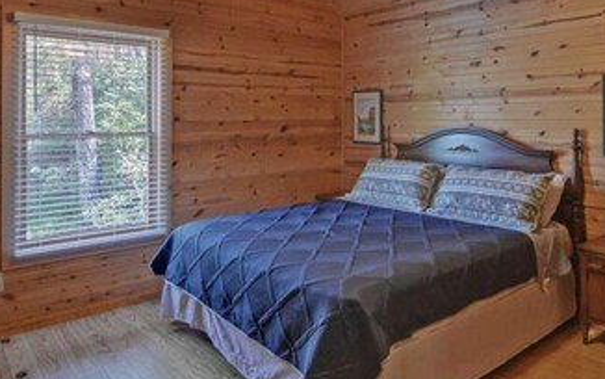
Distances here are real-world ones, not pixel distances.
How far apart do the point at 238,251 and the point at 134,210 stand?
1.66 meters

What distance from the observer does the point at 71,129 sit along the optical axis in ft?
12.8

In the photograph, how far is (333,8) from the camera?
5.16m

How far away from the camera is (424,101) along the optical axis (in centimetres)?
444

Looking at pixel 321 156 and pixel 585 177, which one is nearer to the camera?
pixel 585 177

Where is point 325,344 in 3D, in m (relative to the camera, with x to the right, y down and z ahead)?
(0.11, 0.62, 2.16)

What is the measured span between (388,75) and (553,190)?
2070 millimetres

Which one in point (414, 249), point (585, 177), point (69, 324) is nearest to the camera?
point (414, 249)

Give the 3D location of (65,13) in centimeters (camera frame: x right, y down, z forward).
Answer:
(-164, -126, 379)

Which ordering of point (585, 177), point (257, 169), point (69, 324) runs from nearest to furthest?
1. point (585, 177)
2. point (69, 324)
3. point (257, 169)

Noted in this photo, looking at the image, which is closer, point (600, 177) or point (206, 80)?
point (600, 177)

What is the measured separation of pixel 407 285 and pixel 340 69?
3366mm

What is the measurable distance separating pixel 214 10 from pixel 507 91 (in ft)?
8.41

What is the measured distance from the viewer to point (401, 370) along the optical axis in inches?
92.4

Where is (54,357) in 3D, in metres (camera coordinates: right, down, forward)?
(-1.43, 0.97, 3.39)

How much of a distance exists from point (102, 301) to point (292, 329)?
2310 mm

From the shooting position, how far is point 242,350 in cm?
284

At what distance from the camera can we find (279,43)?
4.82 metres

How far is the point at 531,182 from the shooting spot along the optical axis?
3257mm

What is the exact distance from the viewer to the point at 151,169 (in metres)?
4.25

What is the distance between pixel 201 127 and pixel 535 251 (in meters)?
2.84

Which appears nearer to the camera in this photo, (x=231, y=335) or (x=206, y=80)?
(x=231, y=335)

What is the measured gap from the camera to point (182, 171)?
4.40m
